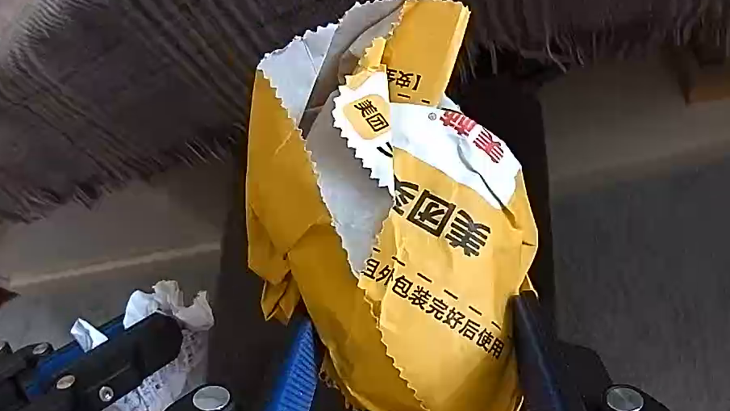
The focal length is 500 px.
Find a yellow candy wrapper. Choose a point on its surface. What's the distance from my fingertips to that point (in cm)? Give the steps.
Where the fingertips would meet: pixel (416, 320), depth ≈ 12.9 cm
Yellow candy wrapper: pixel (389, 211), depth ≈ 10.1 cm
Forward = object depth - fingertip depth = 10.1 - 12.9 = -2.8 cm
Right of the fingertips ≈ -0.6 cm
Down from the fingertips ≈ -3.1 cm
Distance = √(forward² + right² + down²) = √((-2.8)² + (-0.6)² + (-3.1)²) = 4.2 cm
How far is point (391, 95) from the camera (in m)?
0.118
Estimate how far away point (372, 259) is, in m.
0.097
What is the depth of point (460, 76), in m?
0.261
